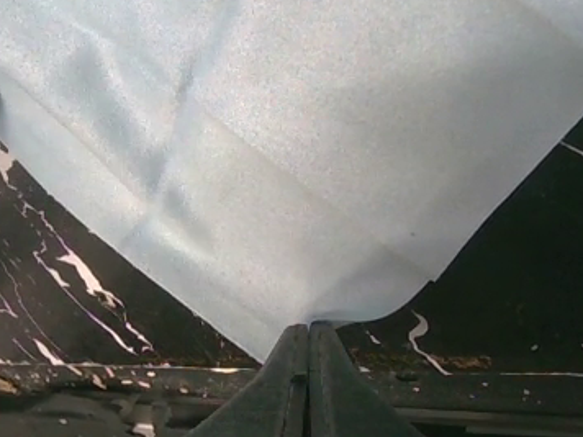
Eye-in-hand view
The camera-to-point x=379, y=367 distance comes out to 16.1 cm.
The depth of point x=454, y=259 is 13.1 cm.
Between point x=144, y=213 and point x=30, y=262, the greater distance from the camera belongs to point x=30, y=262.
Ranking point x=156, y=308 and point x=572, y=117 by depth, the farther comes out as point x=156, y=308.
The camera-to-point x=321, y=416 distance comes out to 8.9 cm.
